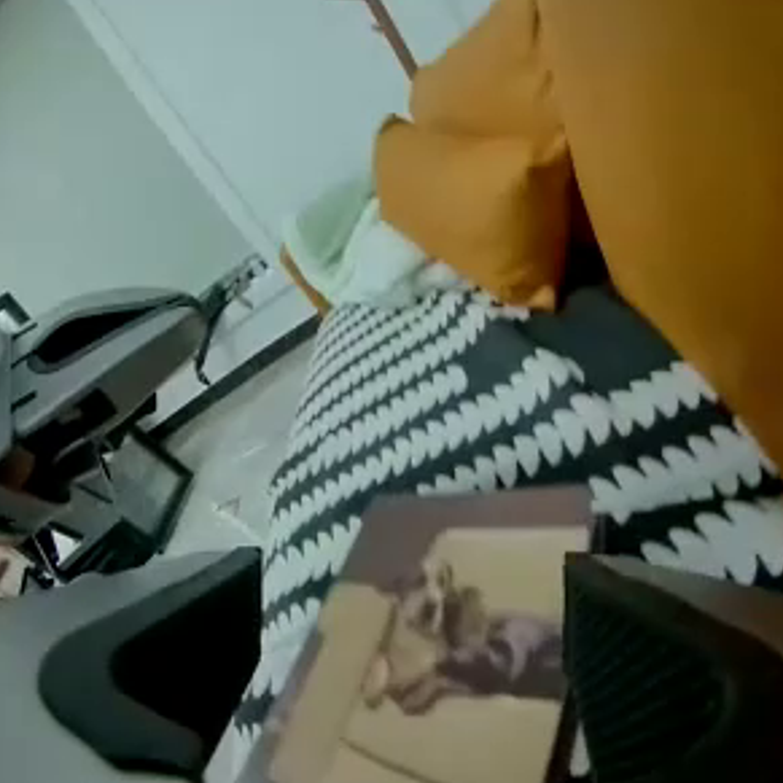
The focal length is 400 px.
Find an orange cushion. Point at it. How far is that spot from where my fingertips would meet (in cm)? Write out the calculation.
Where the fingertips would meet: at (382, 539), depth ≈ 10.7 cm
Orange cushion: at (485, 203), depth ≈ 37.2 cm
Ahead = object depth - fingertip depth = 37.2 - 10.7 = 26.5 cm
Right of the fingertips ≈ 8.2 cm
Down from the fingertips ≈ -19.2 cm
Distance = √(ahead² + right² + down²) = √(26.5² + 8.2² + (-19.2)²) = 33.7 cm
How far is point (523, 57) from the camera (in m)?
0.352
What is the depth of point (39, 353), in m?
0.162
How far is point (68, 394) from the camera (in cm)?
14.5
